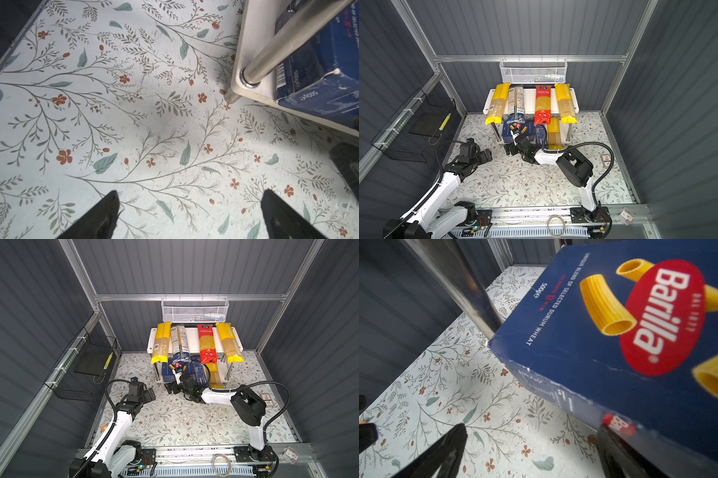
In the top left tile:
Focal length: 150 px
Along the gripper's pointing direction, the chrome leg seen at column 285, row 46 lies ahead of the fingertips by 7.7 cm.
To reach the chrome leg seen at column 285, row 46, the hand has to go right.
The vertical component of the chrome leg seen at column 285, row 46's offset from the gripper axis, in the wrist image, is 8.1 cm up.
